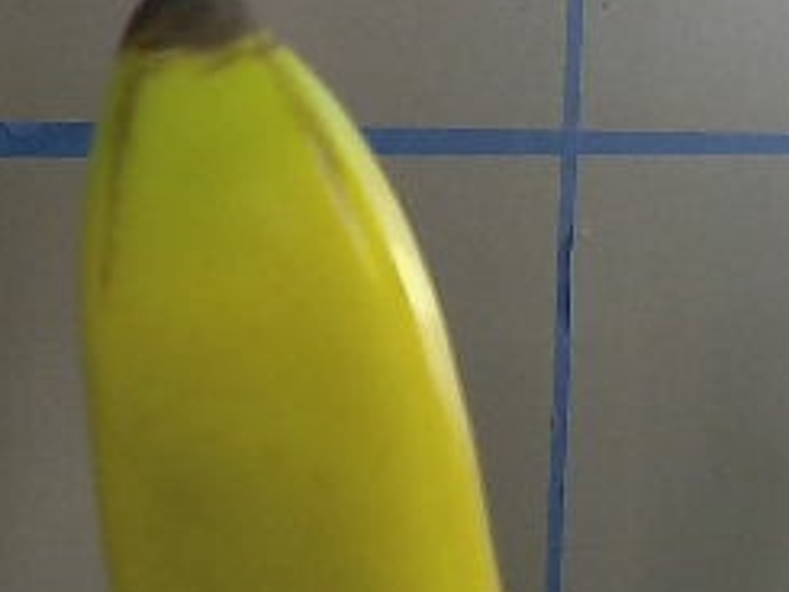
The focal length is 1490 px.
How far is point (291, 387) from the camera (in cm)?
12.9
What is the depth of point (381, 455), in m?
0.13
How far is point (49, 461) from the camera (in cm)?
43.0
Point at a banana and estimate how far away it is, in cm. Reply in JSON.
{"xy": [301, 567], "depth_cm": 12.7}
